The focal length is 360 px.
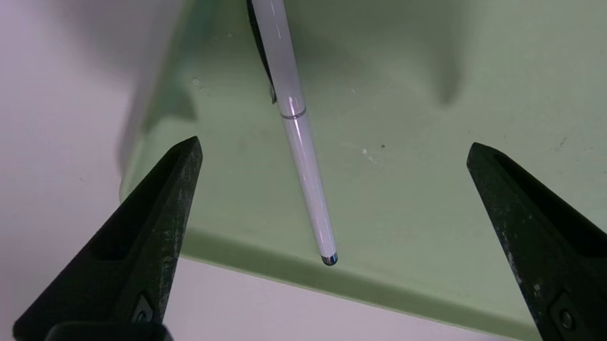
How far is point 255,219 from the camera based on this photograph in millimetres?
169

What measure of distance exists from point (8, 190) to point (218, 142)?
9.2cm

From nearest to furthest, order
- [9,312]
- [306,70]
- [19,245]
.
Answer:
[306,70] < [19,245] < [9,312]

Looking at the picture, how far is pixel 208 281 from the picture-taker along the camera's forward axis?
20.1cm

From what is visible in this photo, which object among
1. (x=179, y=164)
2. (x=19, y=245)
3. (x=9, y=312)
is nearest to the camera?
(x=179, y=164)

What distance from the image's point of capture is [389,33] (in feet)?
0.389

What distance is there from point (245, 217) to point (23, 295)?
13.5 cm

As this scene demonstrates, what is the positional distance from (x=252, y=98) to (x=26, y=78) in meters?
0.076

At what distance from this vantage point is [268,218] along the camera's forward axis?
17.0cm

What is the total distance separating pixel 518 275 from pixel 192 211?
0.128 m

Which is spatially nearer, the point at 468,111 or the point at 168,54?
the point at 168,54

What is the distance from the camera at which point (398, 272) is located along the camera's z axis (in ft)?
0.681

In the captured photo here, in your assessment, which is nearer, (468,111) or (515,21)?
(515,21)

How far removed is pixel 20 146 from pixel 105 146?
31mm

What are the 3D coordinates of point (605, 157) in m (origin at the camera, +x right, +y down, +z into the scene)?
(0.140, -0.006, 0.164)

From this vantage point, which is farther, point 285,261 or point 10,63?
point 285,261

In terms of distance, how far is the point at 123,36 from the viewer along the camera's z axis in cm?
11.4

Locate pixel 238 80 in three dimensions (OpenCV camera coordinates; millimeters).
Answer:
(-23, -31, 124)

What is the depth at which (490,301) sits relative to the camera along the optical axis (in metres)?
0.240

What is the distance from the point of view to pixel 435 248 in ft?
0.645

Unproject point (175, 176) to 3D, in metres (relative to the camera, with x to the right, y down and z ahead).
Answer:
(-0.035, 0.002, 0.099)

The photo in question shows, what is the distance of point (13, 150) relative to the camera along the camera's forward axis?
0.137 metres

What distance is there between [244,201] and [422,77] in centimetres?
9.1
